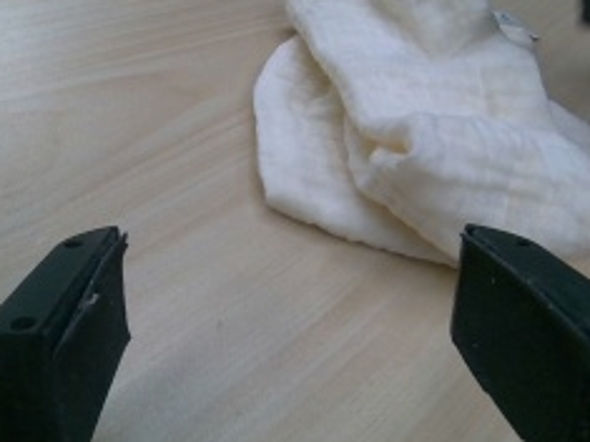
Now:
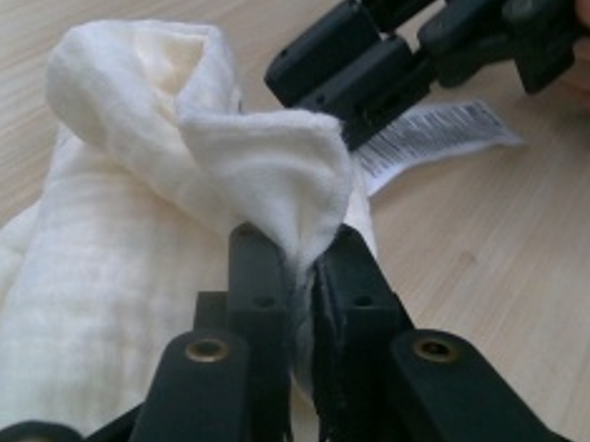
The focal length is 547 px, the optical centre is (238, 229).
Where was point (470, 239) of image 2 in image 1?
hidden
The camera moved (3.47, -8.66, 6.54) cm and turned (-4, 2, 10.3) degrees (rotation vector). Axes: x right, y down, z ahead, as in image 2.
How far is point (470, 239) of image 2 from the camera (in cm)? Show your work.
Same point in image 1: hidden, so can't triangulate
Estimated depth ≈ 18.4 cm
